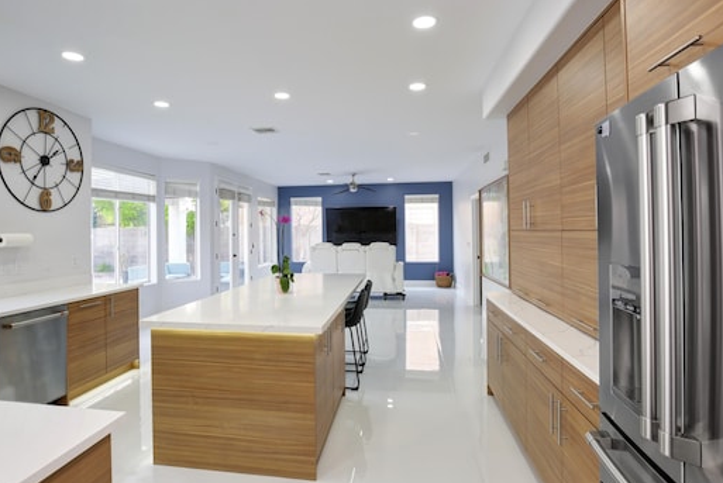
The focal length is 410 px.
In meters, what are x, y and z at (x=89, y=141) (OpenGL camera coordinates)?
(-2.89, 1.06, -4.15)

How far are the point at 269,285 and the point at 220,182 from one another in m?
4.30

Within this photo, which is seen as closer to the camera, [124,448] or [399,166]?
[124,448]

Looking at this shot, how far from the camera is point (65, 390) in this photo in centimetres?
314

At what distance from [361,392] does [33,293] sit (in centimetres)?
301

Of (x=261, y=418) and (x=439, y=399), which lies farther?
(x=439, y=399)

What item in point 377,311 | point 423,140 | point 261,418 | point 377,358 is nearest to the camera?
point 261,418

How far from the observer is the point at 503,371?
304 centimetres

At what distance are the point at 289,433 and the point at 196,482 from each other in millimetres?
580

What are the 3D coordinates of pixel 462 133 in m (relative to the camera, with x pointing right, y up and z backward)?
(1.30, 1.41, -5.42)

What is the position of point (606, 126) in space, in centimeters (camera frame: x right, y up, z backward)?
(73, 35, -129)

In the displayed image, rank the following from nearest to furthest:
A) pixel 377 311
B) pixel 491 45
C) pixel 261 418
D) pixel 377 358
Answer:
1. pixel 261 418
2. pixel 491 45
3. pixel 377 358
4. pixel 377 311

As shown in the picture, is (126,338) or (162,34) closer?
(162,34)

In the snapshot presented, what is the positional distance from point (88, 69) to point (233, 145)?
2843 millimetres

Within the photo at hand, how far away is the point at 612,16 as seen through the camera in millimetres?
1901

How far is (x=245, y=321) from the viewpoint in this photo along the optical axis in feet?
7.59

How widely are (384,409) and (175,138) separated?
4182 millimetres

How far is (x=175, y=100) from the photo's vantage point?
147 inches

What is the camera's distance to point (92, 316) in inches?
135

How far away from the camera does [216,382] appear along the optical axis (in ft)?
7.75

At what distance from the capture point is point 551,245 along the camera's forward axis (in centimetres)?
258

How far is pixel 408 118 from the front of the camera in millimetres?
4658

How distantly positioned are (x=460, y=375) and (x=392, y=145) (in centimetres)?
342
